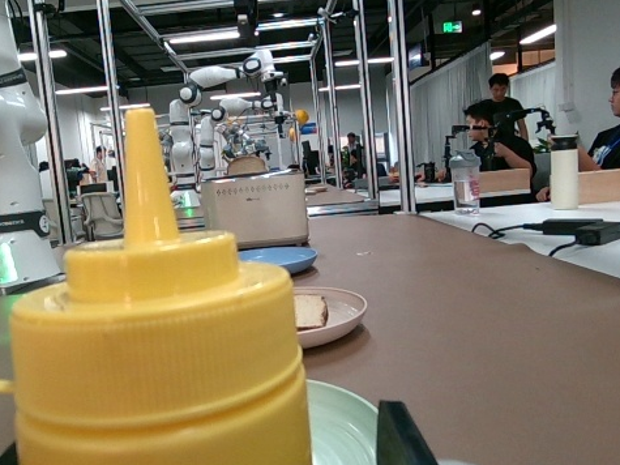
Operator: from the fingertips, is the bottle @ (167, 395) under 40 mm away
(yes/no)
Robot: no
